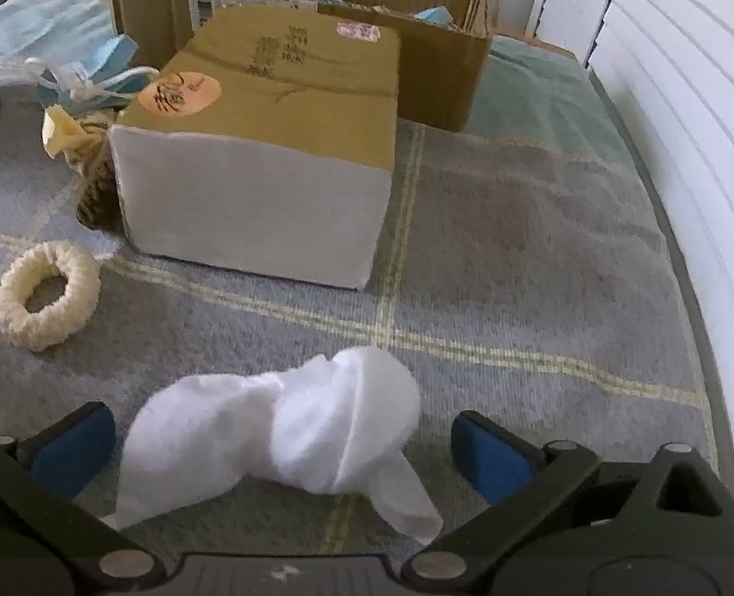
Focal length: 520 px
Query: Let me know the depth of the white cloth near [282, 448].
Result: 126 mm
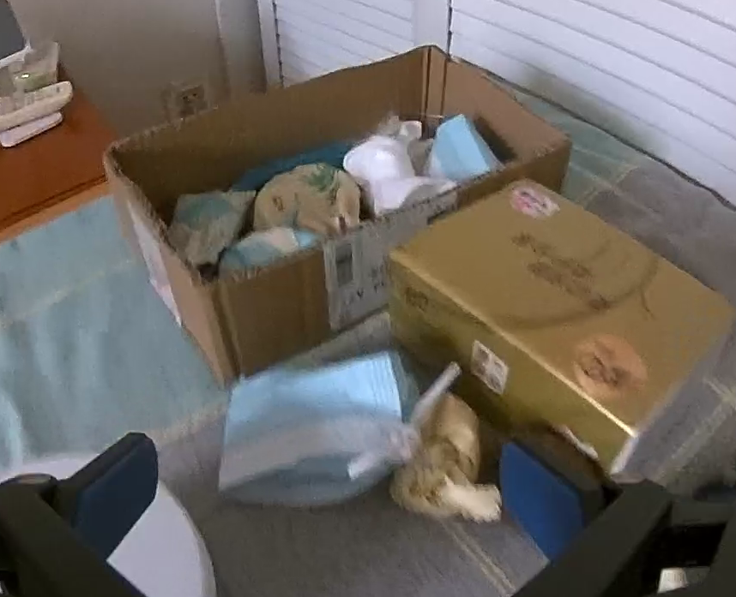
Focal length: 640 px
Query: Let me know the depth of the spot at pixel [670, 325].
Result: 244 mm
